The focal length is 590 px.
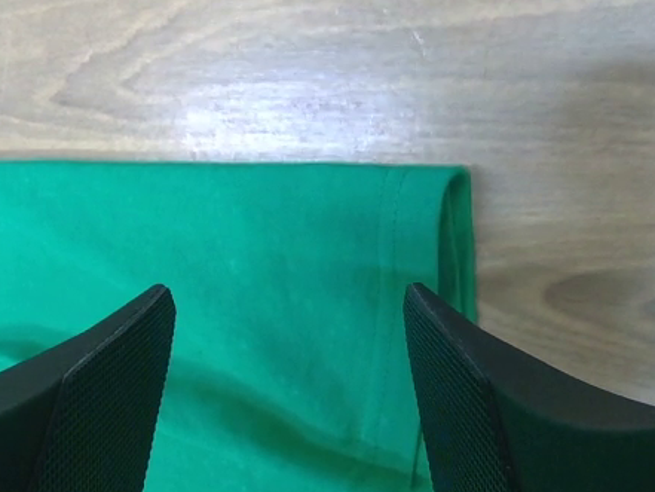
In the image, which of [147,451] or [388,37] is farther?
[388,37]

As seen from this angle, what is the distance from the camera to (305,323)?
0.205 m

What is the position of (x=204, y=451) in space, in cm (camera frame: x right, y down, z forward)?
(-4.9, 8.2, 23.5)

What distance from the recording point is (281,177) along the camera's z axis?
201 millimetres

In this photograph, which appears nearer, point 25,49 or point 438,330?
point 438,330

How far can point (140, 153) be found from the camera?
0.227 meters

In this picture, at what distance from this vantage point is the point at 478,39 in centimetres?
16.9

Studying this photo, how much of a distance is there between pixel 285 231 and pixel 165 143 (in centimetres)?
6.2

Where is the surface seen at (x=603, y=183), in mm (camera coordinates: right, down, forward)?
(75, -17, 162)

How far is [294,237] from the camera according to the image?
20.1 cm

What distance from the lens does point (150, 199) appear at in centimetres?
22.5

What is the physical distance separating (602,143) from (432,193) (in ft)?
0.158

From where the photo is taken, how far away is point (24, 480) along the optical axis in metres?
0.074

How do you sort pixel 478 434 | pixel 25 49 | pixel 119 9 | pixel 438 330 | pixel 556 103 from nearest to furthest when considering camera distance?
pixel 478 434 < pixel 438 330 < pixel 556 103 < pixel 119 9 < pixel 25 49

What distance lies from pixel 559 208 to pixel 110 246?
170 millimetres

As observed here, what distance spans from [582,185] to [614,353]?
48mm

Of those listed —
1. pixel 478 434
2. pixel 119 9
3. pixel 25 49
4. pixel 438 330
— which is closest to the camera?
pixel 478 434

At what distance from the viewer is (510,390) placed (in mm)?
82

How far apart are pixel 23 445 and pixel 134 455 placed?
48 mm

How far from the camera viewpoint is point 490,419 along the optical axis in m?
0.082

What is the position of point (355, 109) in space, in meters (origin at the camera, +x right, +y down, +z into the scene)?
(0.009, -0.044, 0.188)

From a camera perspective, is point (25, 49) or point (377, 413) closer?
point (377, 413)

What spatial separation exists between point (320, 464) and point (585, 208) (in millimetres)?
125
